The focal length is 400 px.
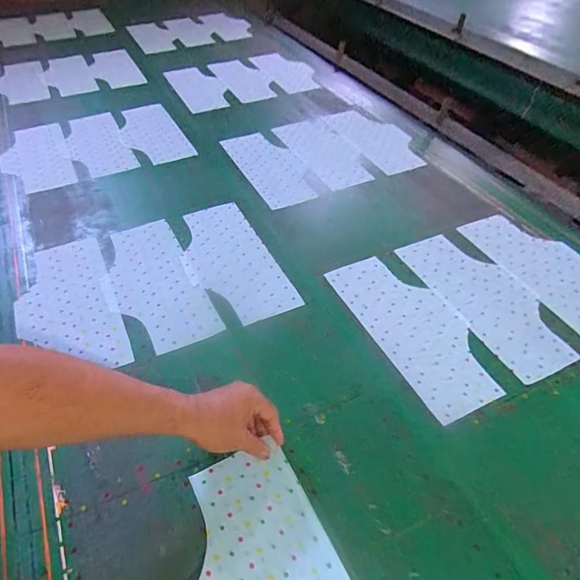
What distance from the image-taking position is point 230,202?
92.0 centimetres

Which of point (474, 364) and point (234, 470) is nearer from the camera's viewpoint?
point (234, 470)

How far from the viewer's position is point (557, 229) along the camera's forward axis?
991mm

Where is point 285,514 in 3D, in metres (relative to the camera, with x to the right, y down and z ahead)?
(-0.008, 0.278, 0.486)

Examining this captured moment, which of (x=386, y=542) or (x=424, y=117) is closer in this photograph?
(x=386, y=542)

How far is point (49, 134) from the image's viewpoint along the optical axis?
3.596ft

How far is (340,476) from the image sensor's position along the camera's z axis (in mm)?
527

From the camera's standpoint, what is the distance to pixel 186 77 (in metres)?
1.429

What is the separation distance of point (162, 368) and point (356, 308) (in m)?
0.351

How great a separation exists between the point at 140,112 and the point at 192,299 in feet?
2.711

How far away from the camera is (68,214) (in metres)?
0.857

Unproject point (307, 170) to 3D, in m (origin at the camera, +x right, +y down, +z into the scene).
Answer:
(0.037, -0.304, 1.028)

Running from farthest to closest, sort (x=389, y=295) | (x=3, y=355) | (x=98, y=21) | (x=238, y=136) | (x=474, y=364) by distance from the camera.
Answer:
1. (x=98, y=21)
2. (x=238, y=136)
3. (x=389, y=295)
4. (x=474, y=364)
5. (x=3, y=355)

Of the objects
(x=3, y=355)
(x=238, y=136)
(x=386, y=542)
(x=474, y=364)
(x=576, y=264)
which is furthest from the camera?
(x=238, y=136)

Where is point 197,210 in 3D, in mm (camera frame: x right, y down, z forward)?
(-215, -181, 890)

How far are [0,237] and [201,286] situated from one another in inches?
18.00

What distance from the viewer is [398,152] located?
1110mm

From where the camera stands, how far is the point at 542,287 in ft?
2.623

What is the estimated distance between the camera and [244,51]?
179.6 centimetres

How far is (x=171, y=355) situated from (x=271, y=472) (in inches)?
9.54

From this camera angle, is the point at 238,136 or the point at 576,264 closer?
the point at 576,264

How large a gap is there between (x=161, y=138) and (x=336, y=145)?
1.601ft
